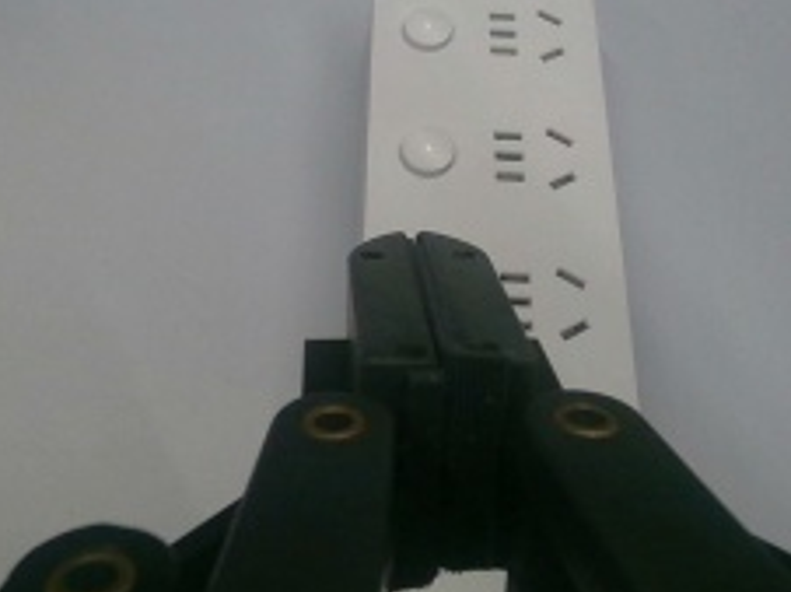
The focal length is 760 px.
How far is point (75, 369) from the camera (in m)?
0.213
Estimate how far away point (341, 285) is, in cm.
22.4
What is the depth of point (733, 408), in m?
0.209
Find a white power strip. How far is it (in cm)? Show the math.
Location: (484, 152)
Opposite edges: (365, 197), (612, 170)
Size in pixels = sqrt((612 - 365)^2 + (197 - 170)^2) = 248 px
Real size: about 6.7 cm
Distance = focal length * real size / size in pixels = 760 * 6.7 / 248 = 20.5 cm
